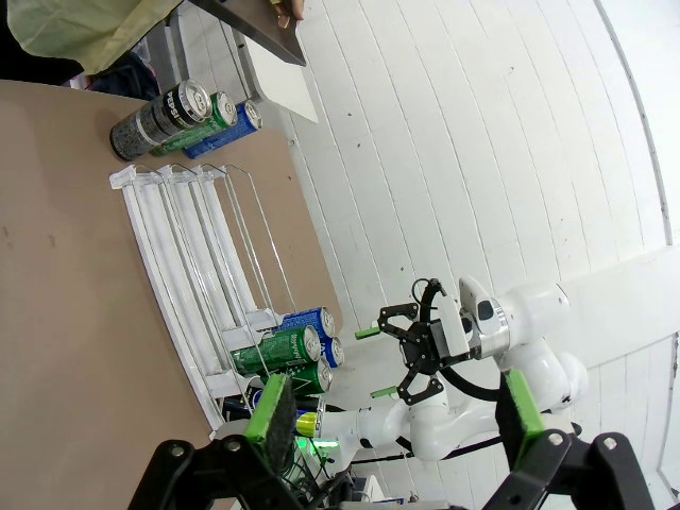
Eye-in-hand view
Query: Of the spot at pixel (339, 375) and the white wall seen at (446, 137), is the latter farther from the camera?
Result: no
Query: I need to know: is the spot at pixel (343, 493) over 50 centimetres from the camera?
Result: yes
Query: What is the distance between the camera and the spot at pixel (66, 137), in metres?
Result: 0.347 metres
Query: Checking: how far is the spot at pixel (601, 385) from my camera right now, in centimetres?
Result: 193.7 centimetres
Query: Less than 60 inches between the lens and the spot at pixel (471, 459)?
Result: no
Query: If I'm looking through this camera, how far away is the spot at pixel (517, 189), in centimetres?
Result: 179.7 centimetres
